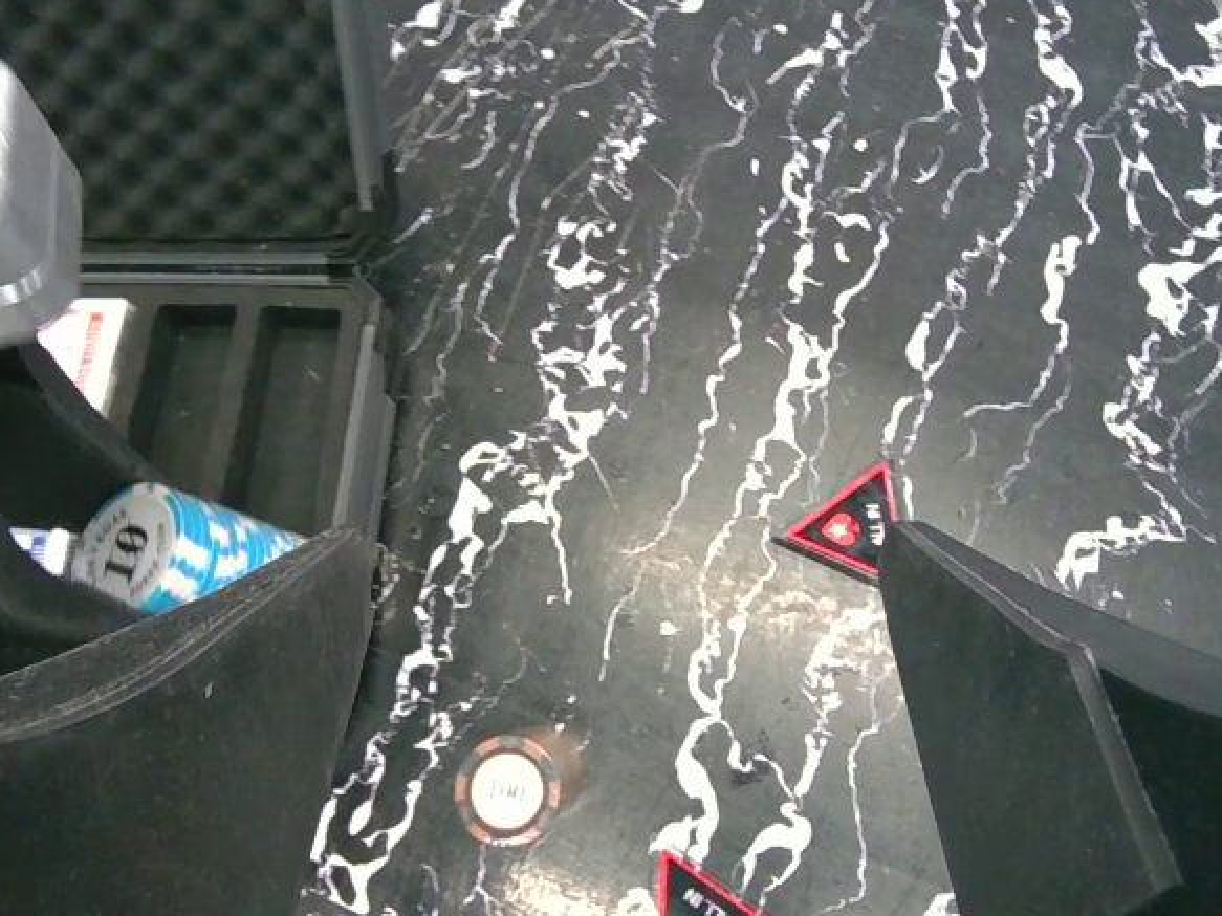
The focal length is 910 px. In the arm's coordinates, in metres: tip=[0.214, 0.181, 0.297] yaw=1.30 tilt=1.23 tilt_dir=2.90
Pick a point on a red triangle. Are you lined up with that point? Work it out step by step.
Red triangle: at (837, 537)
Where the gripper would land if lowered straight down: (680, 679)
Gap right in the picture ≈ 0.074 m
Gap up in the picture ≈ 0.062 m
Picture right, in the arm's axes = (cos(yaw), sin(yaw)) = (cos(1.30), sin(1.30)) = (0.267, 0.964)
Picture up, in the arm's axes = (-sin(yaw), cos(yaw)) = (-0.964, 0.267)
Move = gap right × picture right + gap up × picture up = 0.074 × (0.267, 0.964) + 0.062 × (-0.964, 0.267) = (-0.040, 0.088) m
Goal = tip + move = (0.214, 0.181) + (-0.040, 0.088) = (0.174, 0.269) m
Distance to move = √((-0.040)² + 0.088²) = 0.097 m
Lined up (within 0.02 m)? 0.097 ≥ 0.02, so no
